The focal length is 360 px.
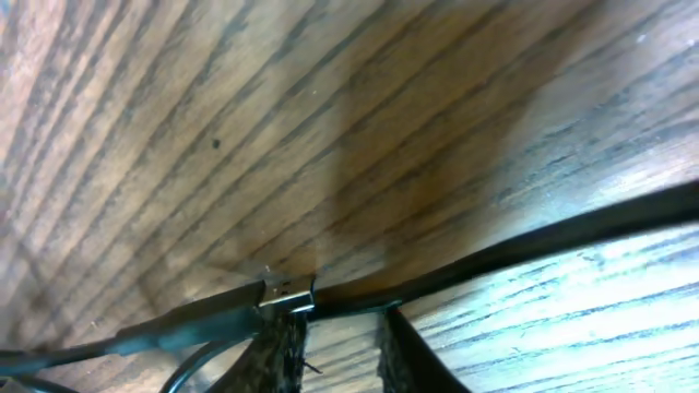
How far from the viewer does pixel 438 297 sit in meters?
0.090

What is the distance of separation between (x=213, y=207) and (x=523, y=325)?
0.085m

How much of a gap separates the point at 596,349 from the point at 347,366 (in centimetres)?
6.6

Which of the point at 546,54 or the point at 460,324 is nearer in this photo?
the point at 546,54

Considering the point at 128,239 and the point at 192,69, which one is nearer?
the point at 192,69

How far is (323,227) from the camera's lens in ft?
0.292

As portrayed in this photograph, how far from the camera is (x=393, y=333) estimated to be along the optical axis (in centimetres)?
7.7

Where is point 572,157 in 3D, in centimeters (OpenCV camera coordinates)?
(4.5, -0.7, 7.0)

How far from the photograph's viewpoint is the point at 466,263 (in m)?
0.084

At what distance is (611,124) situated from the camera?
0.066 metres

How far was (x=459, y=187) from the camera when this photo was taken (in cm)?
7.7

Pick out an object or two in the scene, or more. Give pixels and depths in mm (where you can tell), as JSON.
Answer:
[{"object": "silvery plug", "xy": [286, 294], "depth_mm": 95}, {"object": "thin cable", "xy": [524, 250]}]

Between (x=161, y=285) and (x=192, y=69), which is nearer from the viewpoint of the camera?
(x=192, y=69)

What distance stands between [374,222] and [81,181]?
0.277ft

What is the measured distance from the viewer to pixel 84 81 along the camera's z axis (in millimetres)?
87

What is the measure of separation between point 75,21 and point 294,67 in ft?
0.175

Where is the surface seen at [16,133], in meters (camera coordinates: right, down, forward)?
(-0.092, -0.017, 0.098)

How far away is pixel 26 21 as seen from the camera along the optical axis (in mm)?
83
